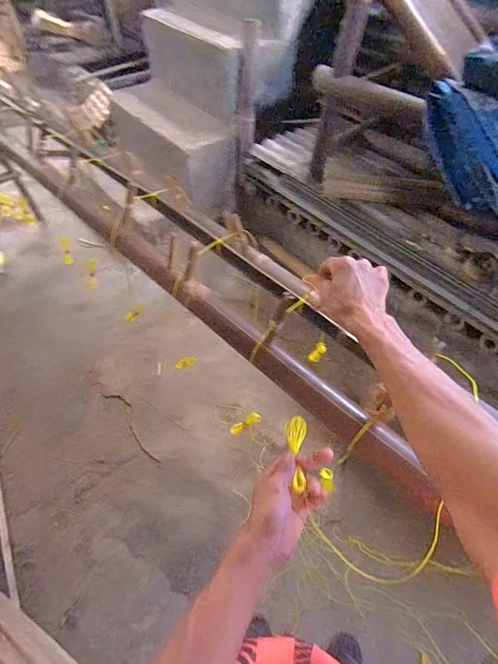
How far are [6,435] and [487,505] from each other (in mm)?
1520

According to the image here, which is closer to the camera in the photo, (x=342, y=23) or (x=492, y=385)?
(x=342, y=23)

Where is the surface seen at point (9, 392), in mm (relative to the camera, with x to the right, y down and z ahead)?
(-976, 247, 1447)

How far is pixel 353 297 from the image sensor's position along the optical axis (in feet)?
1.256

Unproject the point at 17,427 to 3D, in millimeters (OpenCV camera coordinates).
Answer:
(-870, 359, 1338)

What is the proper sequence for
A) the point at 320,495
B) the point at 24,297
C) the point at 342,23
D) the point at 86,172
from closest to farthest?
the point at 320,495
the point at 86,172
the point at 342,23
the point at 24,297

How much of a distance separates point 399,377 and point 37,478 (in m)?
1.353

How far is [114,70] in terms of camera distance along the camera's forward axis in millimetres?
2202

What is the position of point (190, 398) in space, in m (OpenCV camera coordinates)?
(-0.233, 0.262, 1.408)

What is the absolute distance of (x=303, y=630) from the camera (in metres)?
1.006

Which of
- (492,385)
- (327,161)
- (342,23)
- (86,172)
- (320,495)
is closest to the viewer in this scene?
(320,495)

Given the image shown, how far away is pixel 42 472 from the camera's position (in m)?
1.254

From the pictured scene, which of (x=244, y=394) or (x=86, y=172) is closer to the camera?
(x=86, y=172)

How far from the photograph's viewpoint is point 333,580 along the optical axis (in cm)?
104.3

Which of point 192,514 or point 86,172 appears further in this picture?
point 192,514

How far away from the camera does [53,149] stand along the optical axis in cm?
83.2

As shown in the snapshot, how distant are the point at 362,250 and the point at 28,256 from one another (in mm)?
1613

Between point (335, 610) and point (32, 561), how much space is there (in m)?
0.910

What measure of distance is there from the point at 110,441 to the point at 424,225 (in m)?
1.400

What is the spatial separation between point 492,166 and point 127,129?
1.584 meters

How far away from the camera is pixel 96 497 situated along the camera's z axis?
1.220m

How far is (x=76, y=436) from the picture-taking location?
134.1cm

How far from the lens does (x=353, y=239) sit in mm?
1508
